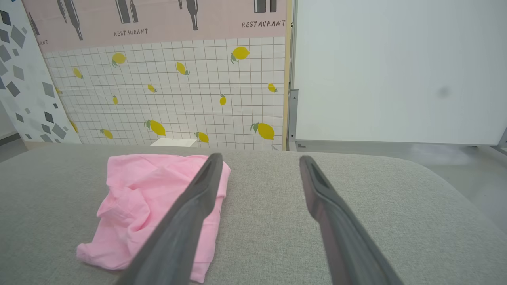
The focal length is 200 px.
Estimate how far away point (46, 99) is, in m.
1.086
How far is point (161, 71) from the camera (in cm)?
90.7
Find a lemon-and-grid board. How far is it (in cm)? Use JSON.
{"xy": [189, 89], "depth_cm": 92.7}
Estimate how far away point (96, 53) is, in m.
0.915
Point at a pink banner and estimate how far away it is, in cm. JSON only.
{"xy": [74, 24], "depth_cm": 86.7}
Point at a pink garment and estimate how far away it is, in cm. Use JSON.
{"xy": [150, 178], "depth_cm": 26.5}
